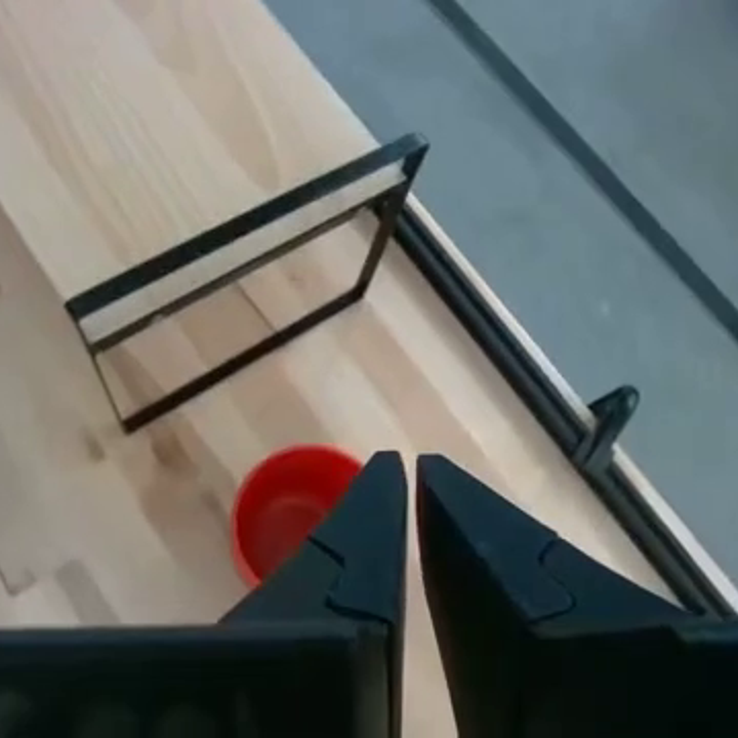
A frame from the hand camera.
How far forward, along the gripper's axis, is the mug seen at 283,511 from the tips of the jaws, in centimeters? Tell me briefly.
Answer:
The mug seen at 283,511: 26.3 cm.
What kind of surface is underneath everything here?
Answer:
A light wooden tabletop
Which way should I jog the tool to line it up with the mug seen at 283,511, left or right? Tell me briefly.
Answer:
The mug seen at 283,511? left.
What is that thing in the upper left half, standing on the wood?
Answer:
A black rectangular frame
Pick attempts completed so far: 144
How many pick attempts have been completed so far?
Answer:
144 pick attempts
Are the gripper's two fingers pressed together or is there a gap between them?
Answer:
There is a narrow gap between the two fingers.
